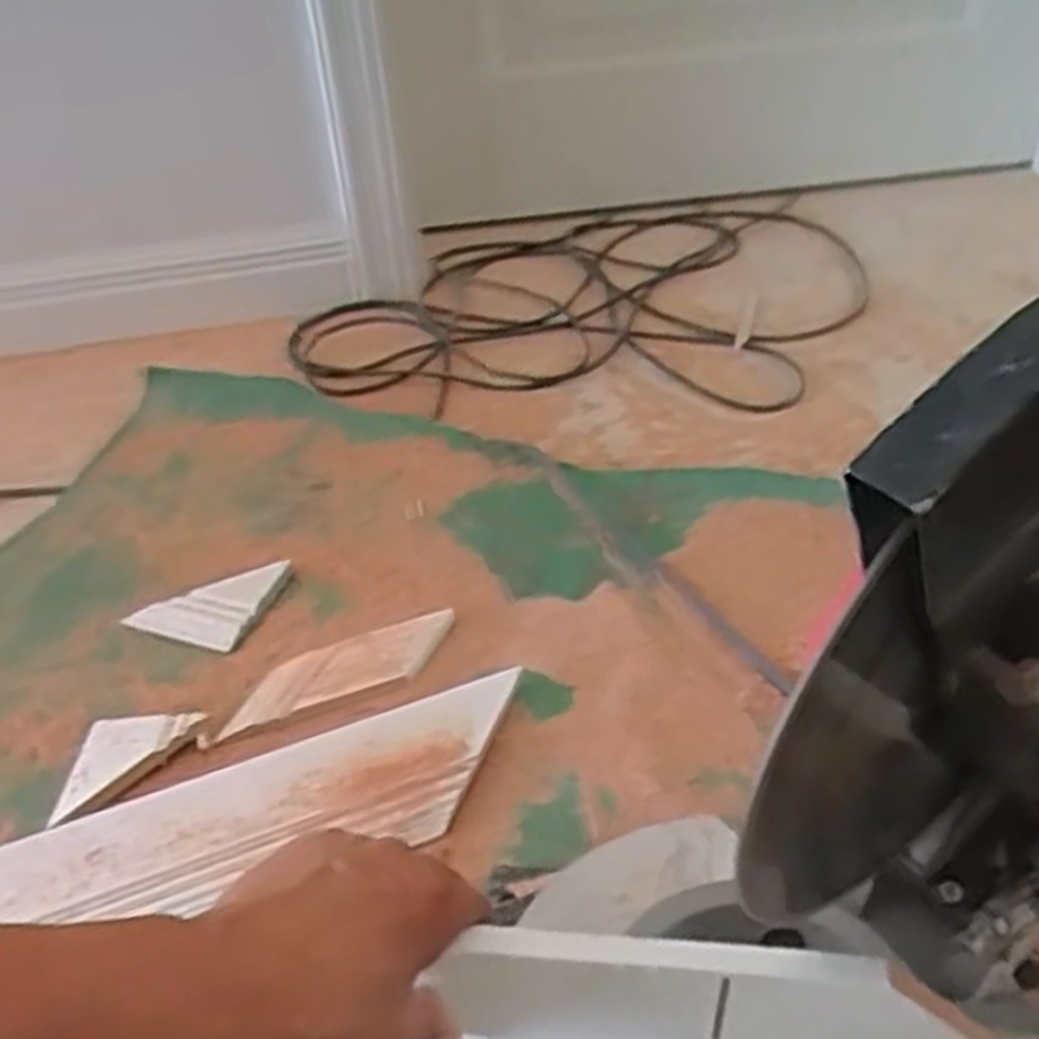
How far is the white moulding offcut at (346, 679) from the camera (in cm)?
78.3
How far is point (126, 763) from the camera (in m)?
0.729
